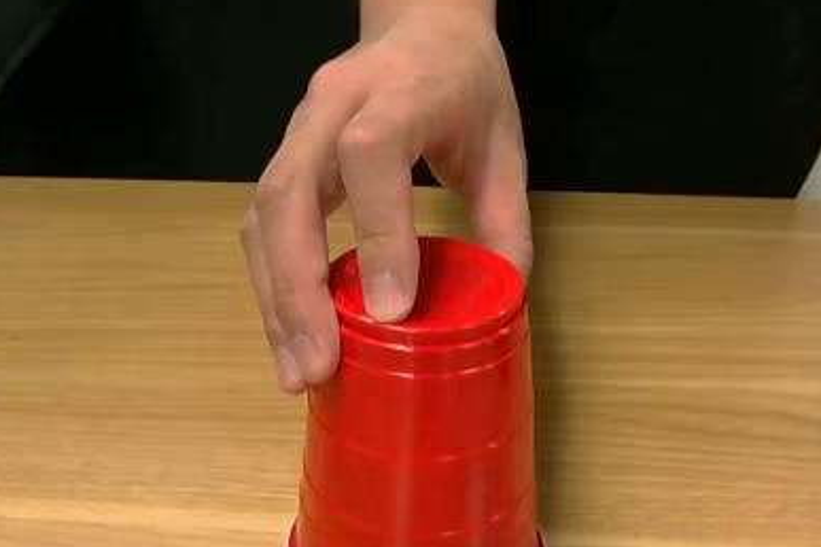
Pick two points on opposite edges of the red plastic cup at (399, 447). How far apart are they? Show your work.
Actual span ≈ 7.2 cm
Endpoints: (305, 455), (533, 438)
Apparent span = √((533 - 305)² + (455 - 438)²) = 229 px
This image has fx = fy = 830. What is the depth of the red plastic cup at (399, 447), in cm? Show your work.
Distance from the camera = focal length × actual span / apparent span = 830 × 7.2 / 229 = 26.1 cm
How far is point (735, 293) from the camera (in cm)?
47.7
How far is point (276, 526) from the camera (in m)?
0.321
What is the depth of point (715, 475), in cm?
34.4
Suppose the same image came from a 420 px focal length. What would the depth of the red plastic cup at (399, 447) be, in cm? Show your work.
Distance from the camera = focal length × actual span / apparent span = 420 × 7.2 / 229 = 13.2 cm
